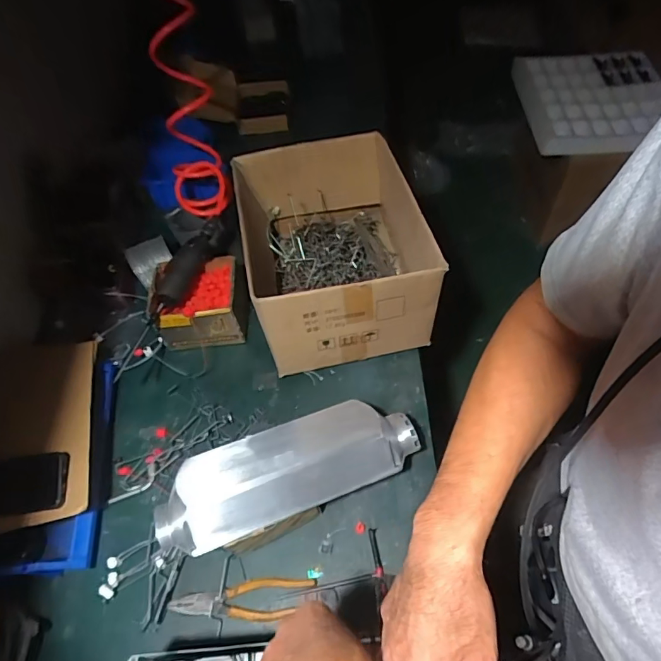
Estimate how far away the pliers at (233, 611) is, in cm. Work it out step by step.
Edge pixels: (168, 607), (318, 585)
Physical size across the line of sight ≈ 21.1 cm
Size in pixels = √((318 − 168)² + (607 − 585)²) = 152 px
Focal length ≈ 450 px
Depth = focal length × physical size / size in pixels = 450 × 21.1 / 152 = 62.5 cm
